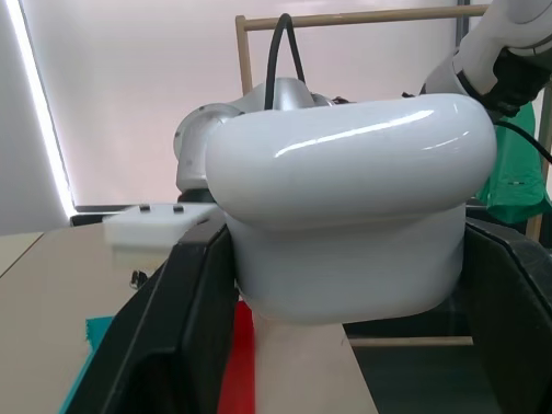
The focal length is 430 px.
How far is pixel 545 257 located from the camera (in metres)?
0.07

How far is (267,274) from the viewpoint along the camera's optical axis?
0.09 m

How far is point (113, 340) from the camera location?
2.57 inches

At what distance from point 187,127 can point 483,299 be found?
27.2 centimetres

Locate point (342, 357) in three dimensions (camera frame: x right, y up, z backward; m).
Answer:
(0.053, -0.120, -0.338)

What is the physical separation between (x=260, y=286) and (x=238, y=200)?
0.02 m

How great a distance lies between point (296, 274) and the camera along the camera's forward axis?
89mm

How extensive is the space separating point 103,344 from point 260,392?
0.28 metres

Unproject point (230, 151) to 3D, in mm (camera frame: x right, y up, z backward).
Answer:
(-8, 10, -77)

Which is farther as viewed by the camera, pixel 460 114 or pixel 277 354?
pixel 277 354

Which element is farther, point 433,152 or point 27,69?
point 27,69

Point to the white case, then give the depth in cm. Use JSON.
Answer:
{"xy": [348, 211], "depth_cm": 7.6}

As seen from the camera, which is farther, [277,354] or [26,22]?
[26,22]

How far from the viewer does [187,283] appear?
0.236 feet

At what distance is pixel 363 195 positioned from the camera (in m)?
0.07

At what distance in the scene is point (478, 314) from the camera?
8.2 cm

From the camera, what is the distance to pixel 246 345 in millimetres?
364

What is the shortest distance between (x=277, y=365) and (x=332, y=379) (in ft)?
0.15
